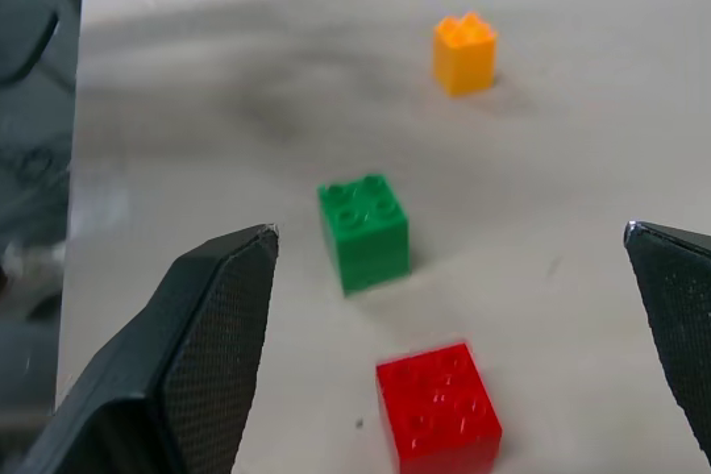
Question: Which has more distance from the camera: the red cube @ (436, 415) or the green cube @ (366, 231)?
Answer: green cube

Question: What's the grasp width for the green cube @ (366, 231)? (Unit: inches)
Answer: 1.2

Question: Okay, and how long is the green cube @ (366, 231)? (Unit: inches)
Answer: 1.7

